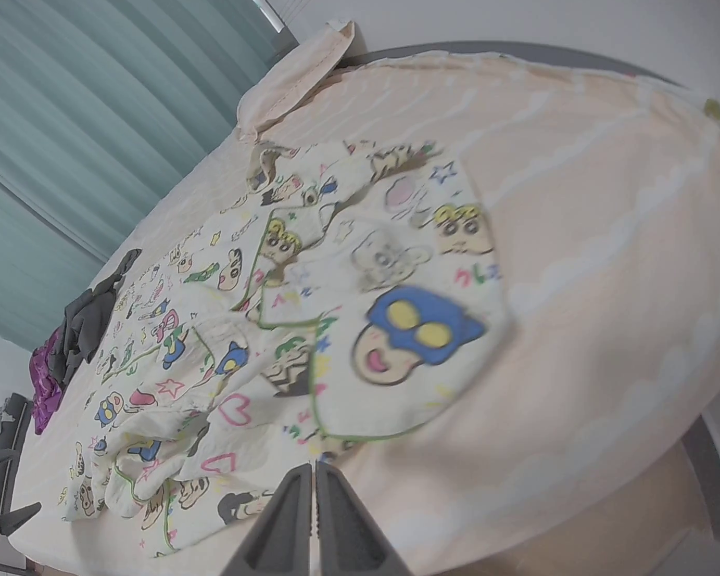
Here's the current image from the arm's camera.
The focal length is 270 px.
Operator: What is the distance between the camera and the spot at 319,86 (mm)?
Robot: 645 mm
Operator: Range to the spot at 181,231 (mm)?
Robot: 477 mm
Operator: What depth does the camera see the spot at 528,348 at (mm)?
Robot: 118 mm
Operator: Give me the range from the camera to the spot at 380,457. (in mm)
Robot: 113 mm
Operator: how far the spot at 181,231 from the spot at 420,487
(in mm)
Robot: 582 mm
